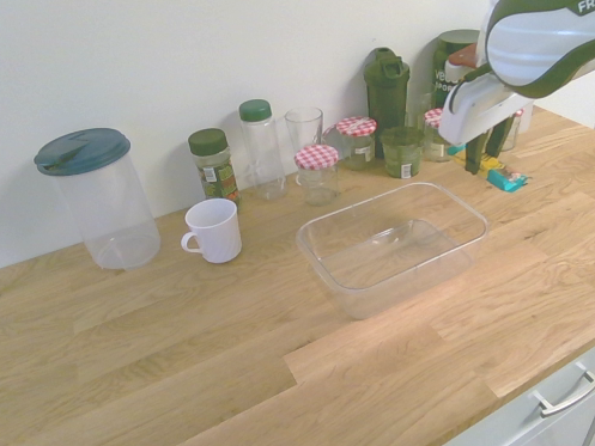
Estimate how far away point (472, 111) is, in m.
0.569
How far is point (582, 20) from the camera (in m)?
0.372
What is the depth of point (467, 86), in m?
0.556
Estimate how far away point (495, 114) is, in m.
0.612
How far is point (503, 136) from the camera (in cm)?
68.8
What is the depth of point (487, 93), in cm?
56.7
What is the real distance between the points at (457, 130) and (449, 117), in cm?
1.9
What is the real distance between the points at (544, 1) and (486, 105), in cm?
20.4
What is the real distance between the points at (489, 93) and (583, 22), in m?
0.198
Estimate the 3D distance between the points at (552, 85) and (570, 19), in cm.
5.9
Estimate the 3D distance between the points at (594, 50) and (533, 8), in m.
0.063
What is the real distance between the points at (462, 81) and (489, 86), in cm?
4.0
